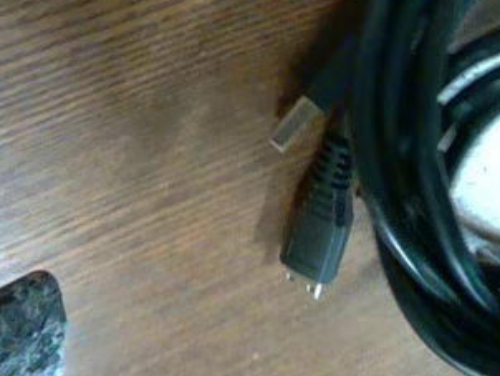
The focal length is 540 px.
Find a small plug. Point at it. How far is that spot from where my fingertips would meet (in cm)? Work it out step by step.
Where the fingertips would meet: pixel (326, 307), depth ≈ 9.5 cm
Small plug: pixel (318, 234), depth ≈ 13.4 cm
Ahead = object depth - fingertip depth = 13.4 - 9.5 = 3.9 cm
Right of the fingertips ≈ -0.2 cm
Down from the fingertips ≈ -0.5 cm
Distance = √(ahead² + right² + down²) = √(3.9² + (-0.2)² + (-0.5)²) = 3.9 cm
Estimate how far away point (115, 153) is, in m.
0.118
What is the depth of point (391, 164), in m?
0.110
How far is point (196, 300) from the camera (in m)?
0.146
